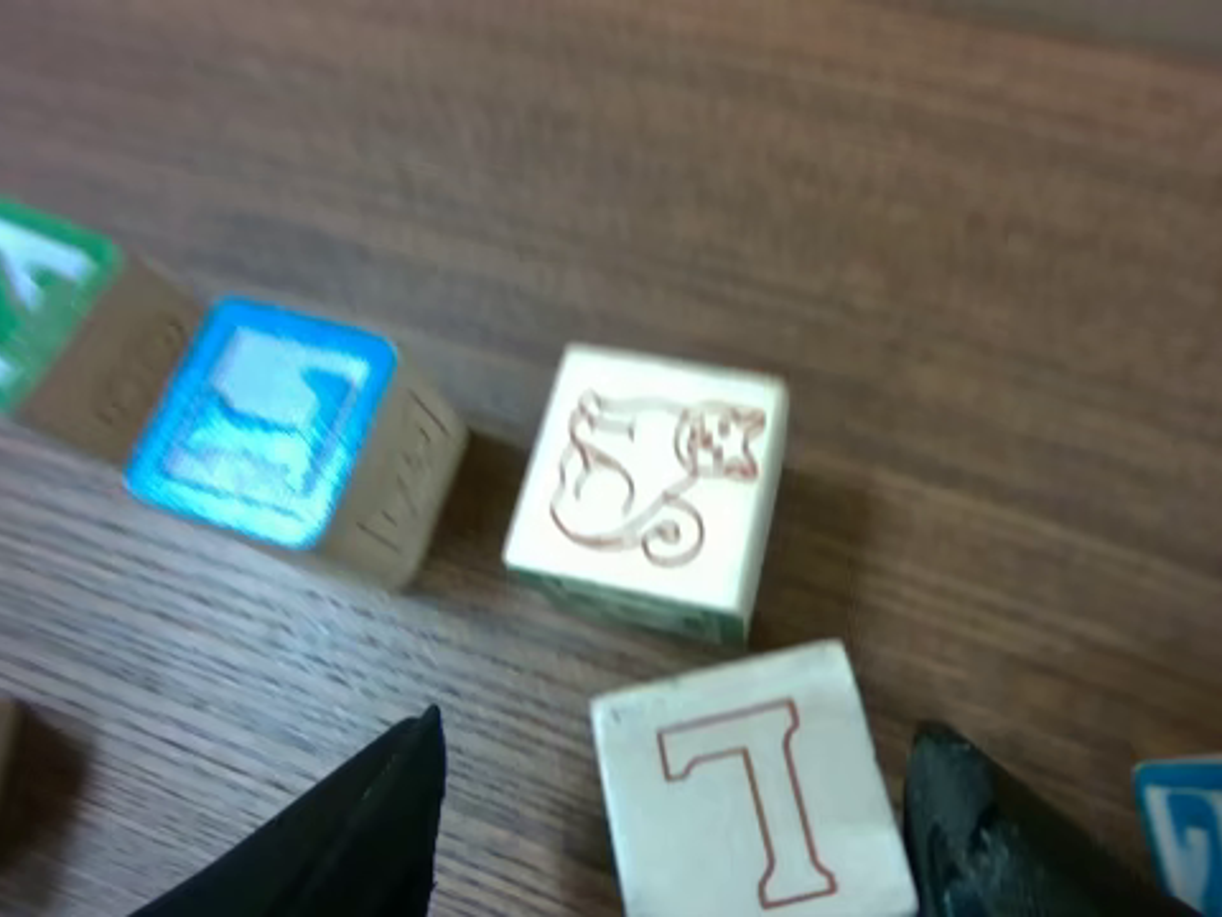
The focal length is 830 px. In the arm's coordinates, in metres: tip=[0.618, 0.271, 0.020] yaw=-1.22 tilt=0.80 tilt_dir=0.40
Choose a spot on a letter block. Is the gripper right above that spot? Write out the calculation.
Letter block: at (752, 826)
Going straight down, the gripper lands at: (672, 759)
Gap right in the picture ≈ 0.008 m
Gap up in the picture ≈ -0.006 m
Picture right, in the arm's axes = (cos(yaw), sin(yaw)) = (cos(-1.22), sin(-1.22)) = (0.344, -0.939)
Picture up, in the arm's axes = (-sin(yaw), cos(yaw)) = (0.939, 0.344)
Move = gap right * picture right + gap up * picture up = 0.008 * (0.344, -0.939) + (-0.006) * (0.939, 0.344) = (-0.003, -0.010) m
Target = tip + move = (0.618, 0.271) + (-0.003, -0.010) = (0.615, 0.261) m
Length of the move = sqrt((-0.003)^2 + (-0.010)^2) = 0.010 m
Lined up (within 0.02 m)? 0.010 < 0.02, so yes
